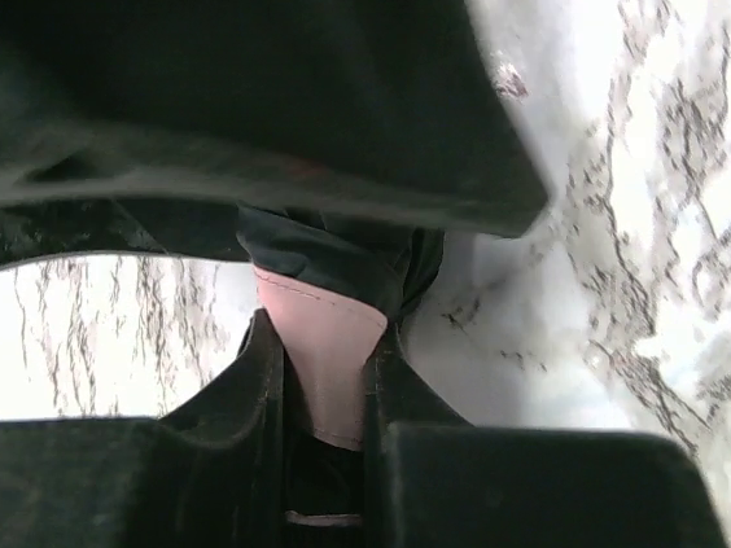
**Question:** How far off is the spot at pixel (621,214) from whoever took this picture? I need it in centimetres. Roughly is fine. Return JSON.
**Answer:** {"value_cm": 14}

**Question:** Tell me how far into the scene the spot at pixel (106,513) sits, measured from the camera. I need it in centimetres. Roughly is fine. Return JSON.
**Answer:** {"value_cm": 4}

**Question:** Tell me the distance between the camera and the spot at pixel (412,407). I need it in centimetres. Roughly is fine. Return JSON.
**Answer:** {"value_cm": 8}

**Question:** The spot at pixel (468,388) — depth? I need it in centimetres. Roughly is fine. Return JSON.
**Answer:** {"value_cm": 16}

